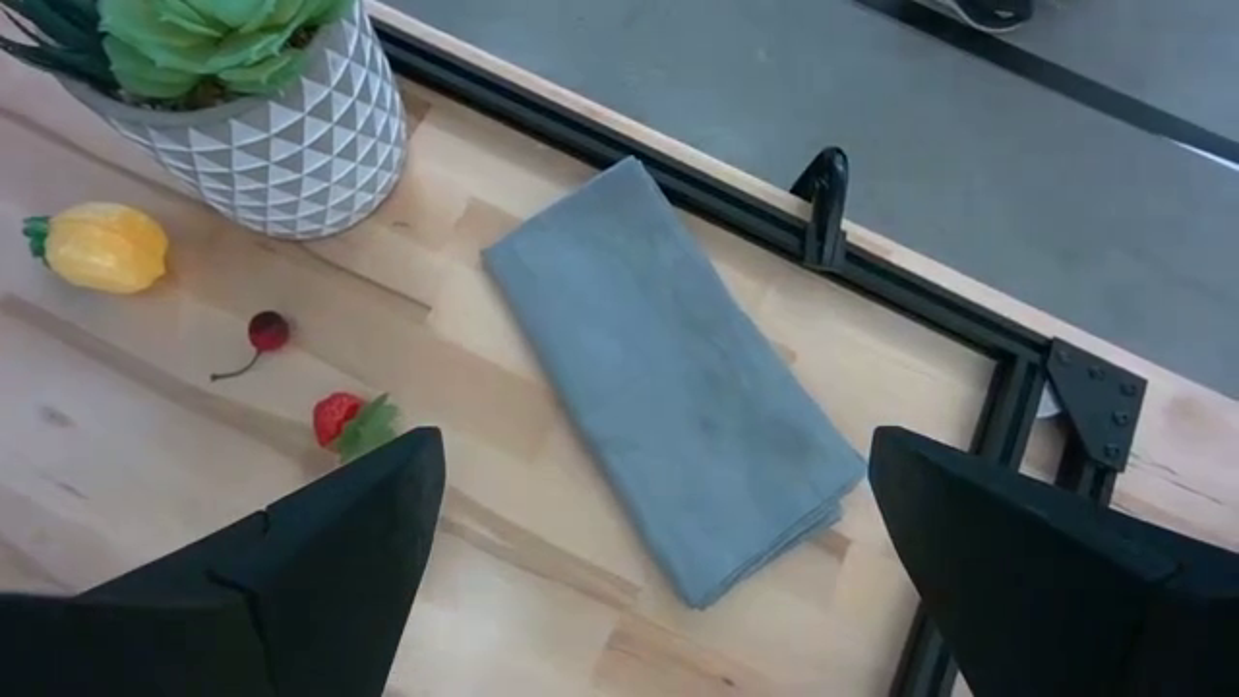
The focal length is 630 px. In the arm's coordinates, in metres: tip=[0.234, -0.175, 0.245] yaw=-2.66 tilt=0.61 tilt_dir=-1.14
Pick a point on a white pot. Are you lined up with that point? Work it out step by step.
White pot: at (291, 155)
Where the gripper would land if it went straight down: (622, 493)
Offset right in the picture ≈ -0.161 m
Offset up in the picture ≈ 0.153 m
Picture right, in the arm's axes = (cos(yaw), sin(yaw)) = (cos(-2.66), sin(-2.66)) = (-0.886, -0.463)
Picture up, in the arm's axes = (-sin(yaw), cos(yaw)) = (0.463, -0.886)
Move = offset right * picture right + offset up * picture up = -0.161 * (-0.886, -0.463) + 0.153 * (0.463, -0.886) = (0.213, -0.061) m
New position = tip + move = (0.234, -0.175) + (0.213, -0.061) = (0.447, -0.236) m
Length of the move = sqrt(0.213^2 + (-0.061)^2) = 0.222 m
Lined up (within 0.02 m)? 0.222 >= 0.02, so no
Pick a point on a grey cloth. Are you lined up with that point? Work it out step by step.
Grey cloth: at (725, 455)
Where the gripper would land if it went straight down: (622, 493)
Offset right in the picture ≈ 0.059 m
Offset up in the picture ≈ 0.021 m
Picture right, in the arm's axes = (cos(yaw), sin(yaw)) = (cos(-2.66), sin(-2.66)) = (-0.886, -0.463)
Picture up, in the arm's axes = (-sin(yaw), cos(yaw)) = (0.463, -0.886)
Move = offset right * picture right + offset up * picture up = 0.059 * (-0.886, -0.463) + 0.021 * (0.463, -0.886) = (-0.043, -0.046) m
New position = tip + move = (0.234, -0.175) + (-0.043, -0.046) = (0.191, -0.221) m
Length of the move = sqrt((-0.043)^2 + (-0.046)^2) = 0.063 m
Lined up (within 0.02 m)? 0.063 >= 0.02, so no
